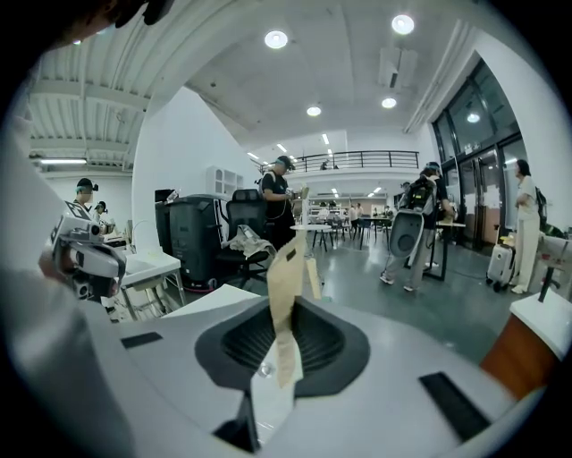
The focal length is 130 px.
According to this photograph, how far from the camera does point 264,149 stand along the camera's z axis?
723.8 cm

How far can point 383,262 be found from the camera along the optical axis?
6.634 ft

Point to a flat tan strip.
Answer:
(281, 278)

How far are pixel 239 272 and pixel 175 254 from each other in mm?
834

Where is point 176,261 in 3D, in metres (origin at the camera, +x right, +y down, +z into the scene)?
(-0.845, 0.243, 0.836)

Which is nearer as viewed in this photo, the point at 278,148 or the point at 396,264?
the point at 396,264

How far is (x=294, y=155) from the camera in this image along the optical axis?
7527 millimetres

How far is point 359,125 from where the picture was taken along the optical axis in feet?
15.51

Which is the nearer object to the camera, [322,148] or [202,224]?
[202,224]

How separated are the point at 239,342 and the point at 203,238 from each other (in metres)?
1.47

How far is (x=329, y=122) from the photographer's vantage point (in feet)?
16.44

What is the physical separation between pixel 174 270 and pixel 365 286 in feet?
6.21

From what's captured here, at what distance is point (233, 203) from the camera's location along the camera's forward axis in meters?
1.64

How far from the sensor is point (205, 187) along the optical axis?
252.3cm

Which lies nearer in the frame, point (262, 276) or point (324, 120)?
point (262, 276)

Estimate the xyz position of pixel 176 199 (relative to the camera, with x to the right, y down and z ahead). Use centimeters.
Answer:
(-117.2, -31.2, 116.2)

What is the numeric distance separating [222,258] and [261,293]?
53.5 centimetres

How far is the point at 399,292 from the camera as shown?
3.777 feet
